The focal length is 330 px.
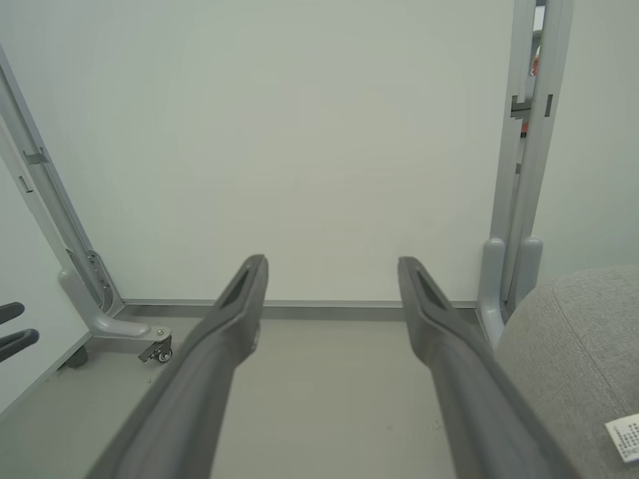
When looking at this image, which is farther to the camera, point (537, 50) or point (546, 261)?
point (546, 261)

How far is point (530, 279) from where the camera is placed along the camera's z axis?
617 millimetres

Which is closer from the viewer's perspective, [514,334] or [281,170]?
[514,334]

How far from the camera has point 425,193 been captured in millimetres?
598

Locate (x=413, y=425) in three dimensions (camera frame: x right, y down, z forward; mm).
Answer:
(159, 312, 541)

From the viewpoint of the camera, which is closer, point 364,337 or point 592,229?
point 592,229

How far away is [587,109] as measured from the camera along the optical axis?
48.8cm

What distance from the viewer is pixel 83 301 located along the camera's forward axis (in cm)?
71.8

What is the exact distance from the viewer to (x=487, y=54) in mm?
484

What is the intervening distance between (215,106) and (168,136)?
4.69 inches

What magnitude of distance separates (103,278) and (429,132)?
832 mm

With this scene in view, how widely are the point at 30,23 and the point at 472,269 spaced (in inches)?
37.64

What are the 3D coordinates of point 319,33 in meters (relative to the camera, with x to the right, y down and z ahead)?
(0.000, -0.326, 0.507)

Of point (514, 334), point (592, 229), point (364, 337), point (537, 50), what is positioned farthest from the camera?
point (364, 337)

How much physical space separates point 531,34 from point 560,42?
0.042 meters

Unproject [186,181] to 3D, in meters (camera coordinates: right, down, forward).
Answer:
(-0.274, -0.119, 0.669)

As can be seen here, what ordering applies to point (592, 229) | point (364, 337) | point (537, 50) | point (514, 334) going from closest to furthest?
point (514, 334)
point (537, 50)
point (592, 229)
point (364, 337)

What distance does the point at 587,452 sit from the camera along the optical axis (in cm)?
22.5

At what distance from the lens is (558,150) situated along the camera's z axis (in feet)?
1.716

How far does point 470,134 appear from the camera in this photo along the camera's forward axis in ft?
1.774

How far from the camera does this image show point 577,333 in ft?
0.943

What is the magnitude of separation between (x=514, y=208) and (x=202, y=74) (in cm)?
60.8

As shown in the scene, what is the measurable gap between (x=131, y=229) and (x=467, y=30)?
76.6cm
